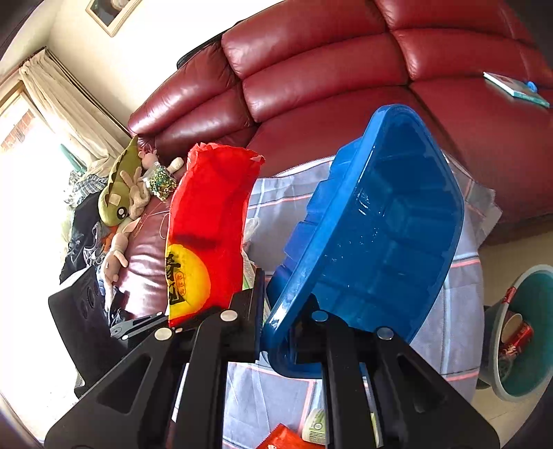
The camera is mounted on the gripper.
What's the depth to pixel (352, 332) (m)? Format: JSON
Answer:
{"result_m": 0.061}
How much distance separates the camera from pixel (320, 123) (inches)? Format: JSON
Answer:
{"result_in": 24.9}
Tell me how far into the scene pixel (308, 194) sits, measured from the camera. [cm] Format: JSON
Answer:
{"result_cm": 40.7}
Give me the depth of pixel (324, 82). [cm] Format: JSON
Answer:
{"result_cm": 67.6}
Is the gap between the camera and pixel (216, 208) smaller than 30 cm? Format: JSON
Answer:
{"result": true}
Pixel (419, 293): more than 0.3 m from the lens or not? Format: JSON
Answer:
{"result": false}
